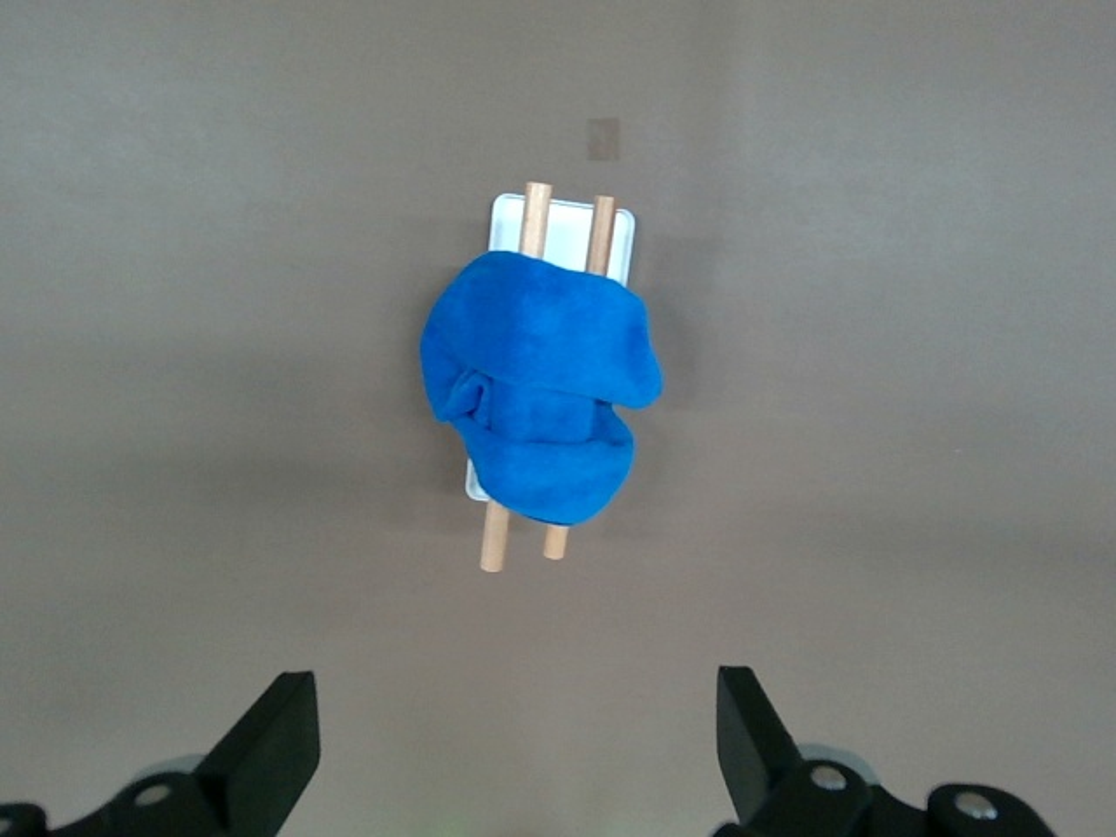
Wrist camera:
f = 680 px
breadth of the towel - 145 mm.
